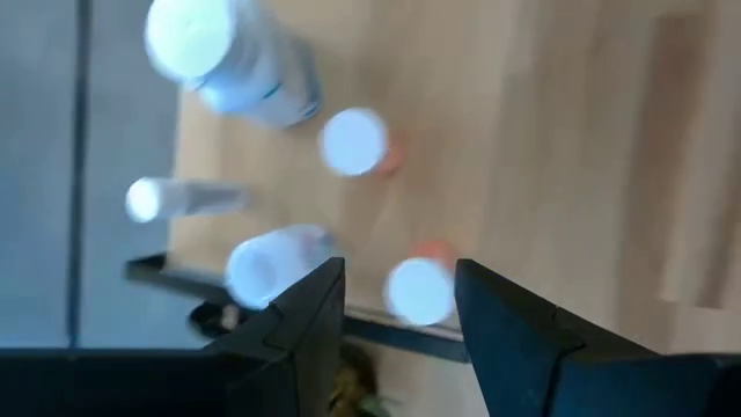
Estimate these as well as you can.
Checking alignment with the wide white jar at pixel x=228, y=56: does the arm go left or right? left
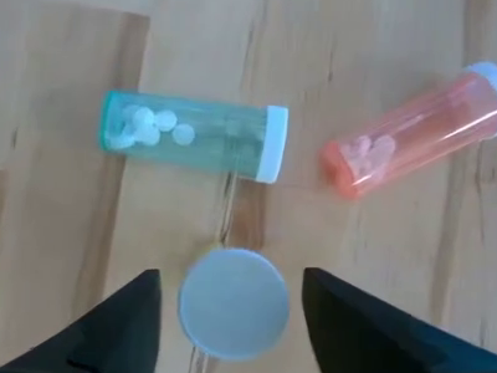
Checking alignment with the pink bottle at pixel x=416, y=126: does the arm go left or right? right
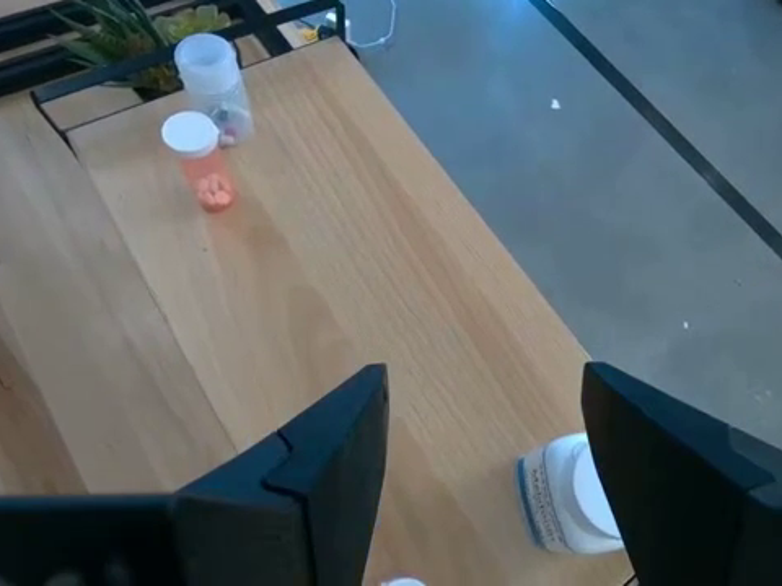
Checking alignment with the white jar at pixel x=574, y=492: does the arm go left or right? right
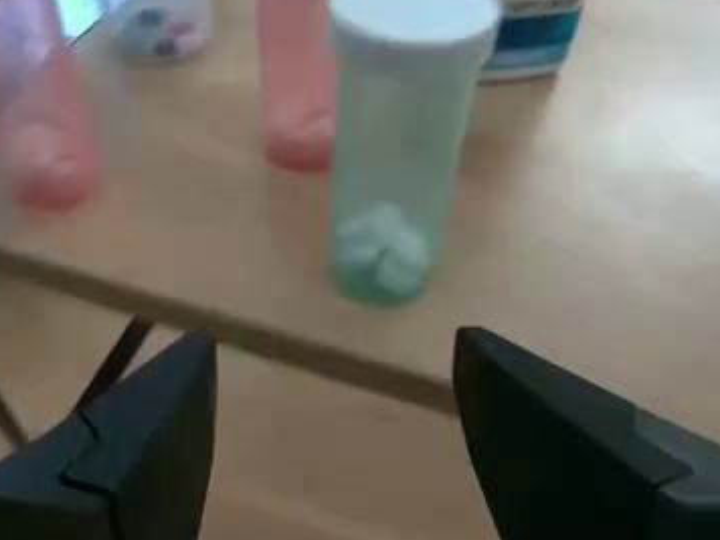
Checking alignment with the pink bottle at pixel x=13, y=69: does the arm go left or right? left
